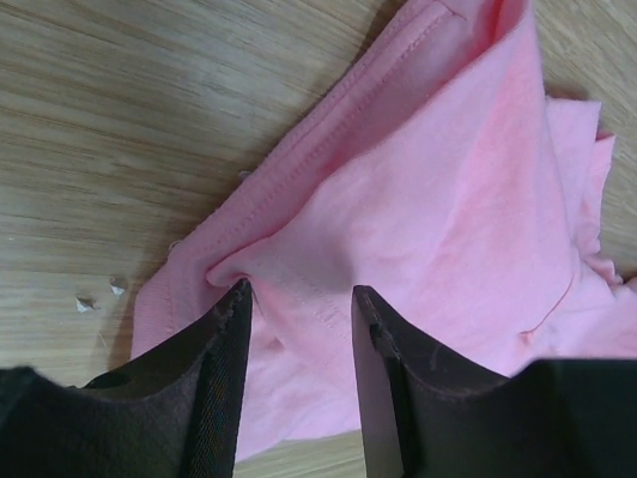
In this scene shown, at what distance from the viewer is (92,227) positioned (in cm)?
12.8

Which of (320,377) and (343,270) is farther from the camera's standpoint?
(320,377)

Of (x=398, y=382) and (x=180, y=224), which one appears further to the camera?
(x=180, y=224)

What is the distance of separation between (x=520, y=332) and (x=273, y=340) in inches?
5.55

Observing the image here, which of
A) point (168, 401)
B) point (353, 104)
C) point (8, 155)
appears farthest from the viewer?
point (353, 104)

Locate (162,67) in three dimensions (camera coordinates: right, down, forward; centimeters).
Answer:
(-3.8, -4.2, 11.4)

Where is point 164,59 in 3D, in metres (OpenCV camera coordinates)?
(-0.037, -0.044, 0.113)

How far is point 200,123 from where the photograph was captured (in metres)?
0.127

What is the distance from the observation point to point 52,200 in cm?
11.8

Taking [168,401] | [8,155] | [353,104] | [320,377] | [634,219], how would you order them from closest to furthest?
[168,401], [8,155], [353,104], [320,377], [634,219]

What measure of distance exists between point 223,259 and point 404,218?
61 millimetres

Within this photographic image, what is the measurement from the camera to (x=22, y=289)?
5.00 inches

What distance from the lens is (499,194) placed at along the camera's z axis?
0.581ft

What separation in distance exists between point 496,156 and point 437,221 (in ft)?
0.103

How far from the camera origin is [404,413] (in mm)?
72

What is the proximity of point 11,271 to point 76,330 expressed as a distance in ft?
0.096

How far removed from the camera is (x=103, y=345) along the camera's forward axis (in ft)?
0.500

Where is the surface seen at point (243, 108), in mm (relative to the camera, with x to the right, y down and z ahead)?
(-21, -37, 131)

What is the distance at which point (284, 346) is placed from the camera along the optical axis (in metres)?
0.171

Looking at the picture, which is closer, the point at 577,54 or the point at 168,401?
the point at 168,401

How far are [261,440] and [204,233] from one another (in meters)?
0.099

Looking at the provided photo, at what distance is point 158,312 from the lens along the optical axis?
149 millimetres

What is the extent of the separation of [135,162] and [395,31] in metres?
0.082
